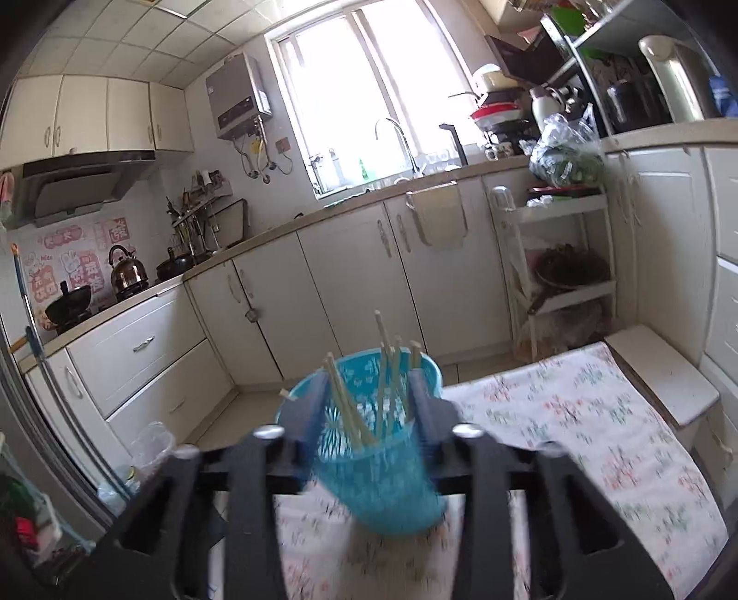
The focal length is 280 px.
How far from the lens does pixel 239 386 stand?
1484 mm

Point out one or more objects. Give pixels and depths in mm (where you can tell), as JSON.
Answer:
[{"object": "table", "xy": [600, 415], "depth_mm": 237}, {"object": "white shelf trolley", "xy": [558, 277], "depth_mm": 777}, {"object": "basket", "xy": [378, 466], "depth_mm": 156}, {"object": "chopsticks", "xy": [351, 411]}]

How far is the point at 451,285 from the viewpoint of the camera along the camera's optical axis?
40.55 inches

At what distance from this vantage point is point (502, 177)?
0.839 metres

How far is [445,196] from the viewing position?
2.614 feet

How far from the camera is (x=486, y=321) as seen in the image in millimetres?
1054

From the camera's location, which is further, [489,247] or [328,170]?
[328,170]

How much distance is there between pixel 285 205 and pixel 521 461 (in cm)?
174.4

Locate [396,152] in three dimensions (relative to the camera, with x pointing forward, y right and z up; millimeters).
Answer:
(1407, 155, 874)

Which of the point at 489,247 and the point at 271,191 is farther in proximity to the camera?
the point at 271,191

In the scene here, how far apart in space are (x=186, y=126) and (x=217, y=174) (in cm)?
56.3

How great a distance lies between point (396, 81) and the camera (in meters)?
1.257

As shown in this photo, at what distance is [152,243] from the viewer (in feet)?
5.093

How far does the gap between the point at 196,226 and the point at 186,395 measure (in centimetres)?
110.3

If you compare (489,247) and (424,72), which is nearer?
(489,247)

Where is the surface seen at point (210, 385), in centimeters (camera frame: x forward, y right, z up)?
(131.6, -85.0, -40.7)

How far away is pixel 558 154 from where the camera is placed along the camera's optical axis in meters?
0.570

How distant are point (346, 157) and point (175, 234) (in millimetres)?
1294
